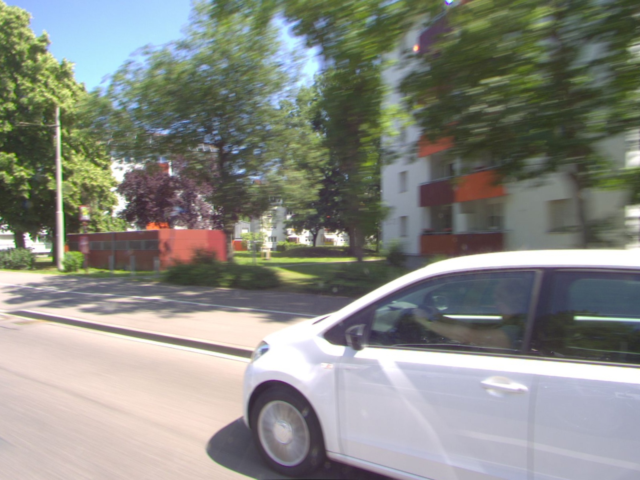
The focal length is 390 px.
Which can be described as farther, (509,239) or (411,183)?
(411,183)

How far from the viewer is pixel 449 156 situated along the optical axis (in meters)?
9.29

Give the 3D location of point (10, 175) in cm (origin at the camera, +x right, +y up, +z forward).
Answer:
(-1908, 383, 2371)

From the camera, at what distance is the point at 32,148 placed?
84.9ft

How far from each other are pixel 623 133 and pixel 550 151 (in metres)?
1.69

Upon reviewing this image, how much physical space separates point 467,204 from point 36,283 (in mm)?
18904

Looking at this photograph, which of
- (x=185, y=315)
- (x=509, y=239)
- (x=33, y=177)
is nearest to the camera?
(x=185, y=315)

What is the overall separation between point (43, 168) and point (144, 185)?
31.6ft

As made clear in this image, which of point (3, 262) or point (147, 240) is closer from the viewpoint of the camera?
point (147, 240)

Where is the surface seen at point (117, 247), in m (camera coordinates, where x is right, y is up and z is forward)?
(-12.47, -0.44, 23.84)

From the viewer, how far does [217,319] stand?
7.56 m

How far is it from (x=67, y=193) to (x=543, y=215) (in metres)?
27.2

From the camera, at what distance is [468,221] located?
1906 cm

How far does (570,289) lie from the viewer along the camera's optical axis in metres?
2.16

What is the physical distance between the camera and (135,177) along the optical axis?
39379 millimetres

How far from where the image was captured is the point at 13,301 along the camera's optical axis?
34.8 ft

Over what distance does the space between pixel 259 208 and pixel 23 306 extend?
9386mm

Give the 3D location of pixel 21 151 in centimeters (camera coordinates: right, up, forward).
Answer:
(-1974, 562, 2551)

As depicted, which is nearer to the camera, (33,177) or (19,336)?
(19,336)

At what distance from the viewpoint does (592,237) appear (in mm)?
8144

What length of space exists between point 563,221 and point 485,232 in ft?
13.6

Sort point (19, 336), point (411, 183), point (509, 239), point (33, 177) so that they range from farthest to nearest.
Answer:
point (33, 177)
point (411, 183)
point (509, 239)
point (19, 336)

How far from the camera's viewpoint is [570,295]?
215cm
